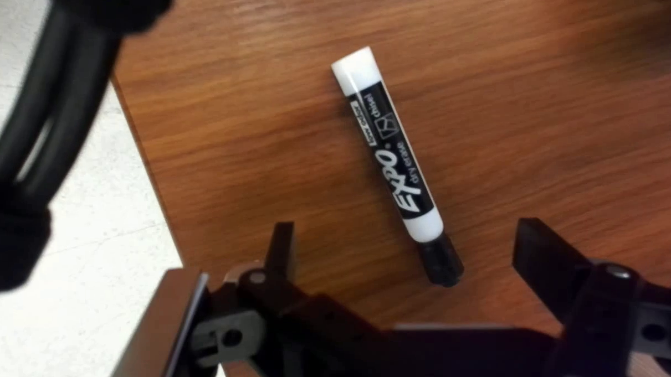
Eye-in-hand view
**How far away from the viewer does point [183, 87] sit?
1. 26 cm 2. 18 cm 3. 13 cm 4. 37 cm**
2. 18 cm

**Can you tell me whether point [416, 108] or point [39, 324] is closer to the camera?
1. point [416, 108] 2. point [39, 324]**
1. point [416, 108]

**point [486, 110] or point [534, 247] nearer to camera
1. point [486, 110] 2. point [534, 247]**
2. point [534, 247]

